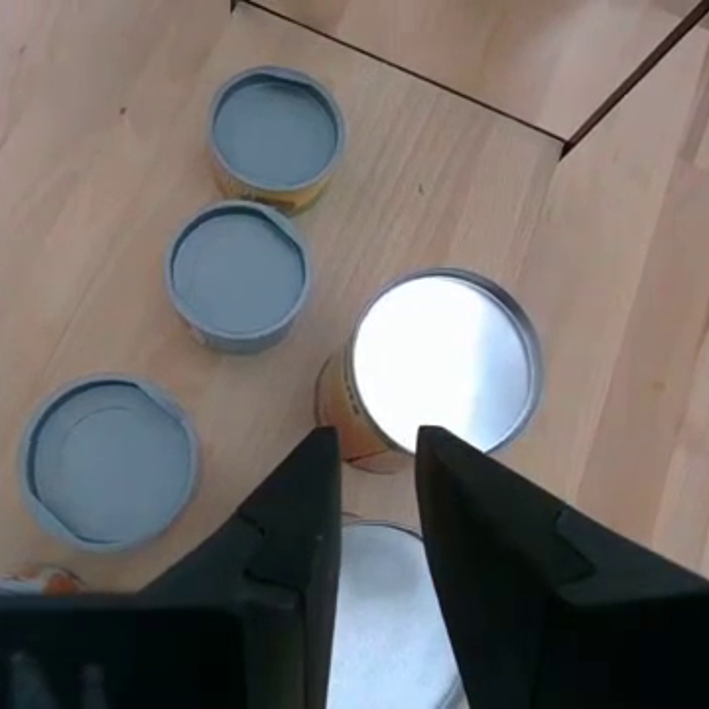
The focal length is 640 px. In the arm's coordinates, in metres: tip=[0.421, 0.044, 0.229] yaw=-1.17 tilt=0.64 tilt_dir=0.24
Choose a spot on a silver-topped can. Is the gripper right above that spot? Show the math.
Silver-topped can: at (444, 365)
Where the gripper would land: (297, 505)
Gap right in the picture ≈ 0.039 m
Gap up in the picture ≈ 0.042 m
Picture right, in the arm's axes = (cos(yaw), sin(yaw)) = (cos(-1.17), sin(-1.17)) = (0.390, -0.921)
Picture up, in the arm's axes = (-sin(yaw), cos(yaw)) = (0.921, 0.390)
Move = gap right * picture right + gap up * picture up = 0.039 * (0.390, -0.921) + 0.042 * (0.921, 0.390) = (0.054, -0.020) m
Target = tip + move = (0.421, 0.044) + (0.054, -0.020) = (0.475, 0.024) m
Distance to move = sqrt(0.054^2 + (-0.020)^2) = 0.058 m
Lined up (within 0.02 m)? 0.058 >= 0.02, so no
